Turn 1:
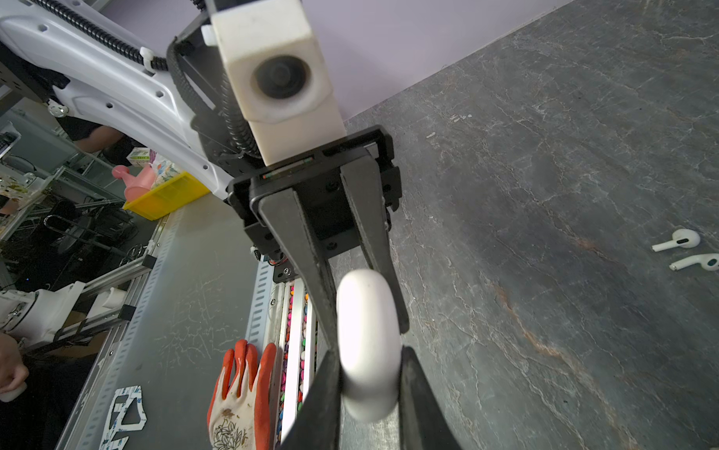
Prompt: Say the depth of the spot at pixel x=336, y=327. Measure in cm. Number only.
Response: 11.4

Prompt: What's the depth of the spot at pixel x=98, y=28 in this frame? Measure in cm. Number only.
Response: 24.8

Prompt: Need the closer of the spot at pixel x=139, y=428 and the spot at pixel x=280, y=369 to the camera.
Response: spot at pixel x=280, y=369

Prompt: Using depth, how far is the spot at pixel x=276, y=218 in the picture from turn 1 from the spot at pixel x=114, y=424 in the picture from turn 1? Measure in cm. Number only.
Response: 61.4

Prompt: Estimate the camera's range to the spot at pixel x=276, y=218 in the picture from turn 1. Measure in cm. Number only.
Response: 13.3

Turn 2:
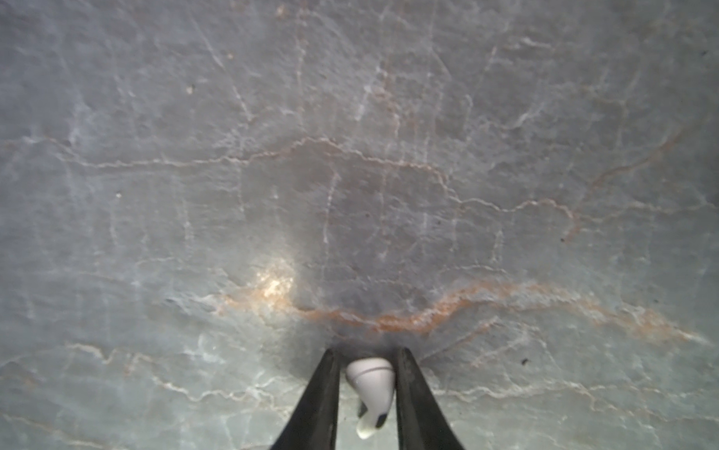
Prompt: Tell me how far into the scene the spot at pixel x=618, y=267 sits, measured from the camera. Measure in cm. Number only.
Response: 8.8

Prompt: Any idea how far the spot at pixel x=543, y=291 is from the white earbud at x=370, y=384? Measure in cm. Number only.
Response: 6.7

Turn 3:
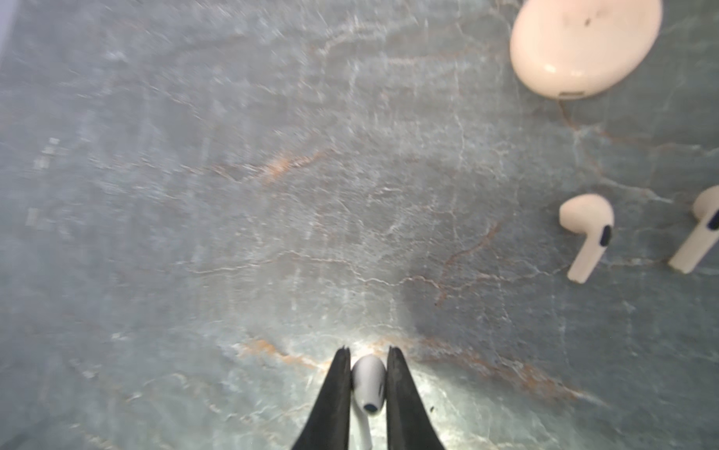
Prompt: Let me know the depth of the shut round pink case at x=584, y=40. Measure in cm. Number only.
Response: 9.6

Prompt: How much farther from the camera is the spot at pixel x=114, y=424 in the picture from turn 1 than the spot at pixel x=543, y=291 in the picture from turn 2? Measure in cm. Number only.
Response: 39.4

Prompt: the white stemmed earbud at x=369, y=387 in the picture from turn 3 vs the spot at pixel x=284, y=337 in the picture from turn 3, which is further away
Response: spot at pixel x=284, y=337 in the picture from turn 3

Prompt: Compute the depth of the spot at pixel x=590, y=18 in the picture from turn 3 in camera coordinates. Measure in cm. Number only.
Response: 9.5

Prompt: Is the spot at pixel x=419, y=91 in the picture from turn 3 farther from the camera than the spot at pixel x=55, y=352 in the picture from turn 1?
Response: nope

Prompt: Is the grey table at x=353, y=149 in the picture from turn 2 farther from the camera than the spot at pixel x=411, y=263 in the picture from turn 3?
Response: nope

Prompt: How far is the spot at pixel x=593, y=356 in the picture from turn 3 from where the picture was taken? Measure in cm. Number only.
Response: 10.5

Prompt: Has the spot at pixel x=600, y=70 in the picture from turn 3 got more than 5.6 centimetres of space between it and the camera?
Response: yep

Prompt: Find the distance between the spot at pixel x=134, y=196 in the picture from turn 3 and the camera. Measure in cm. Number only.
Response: 20.8

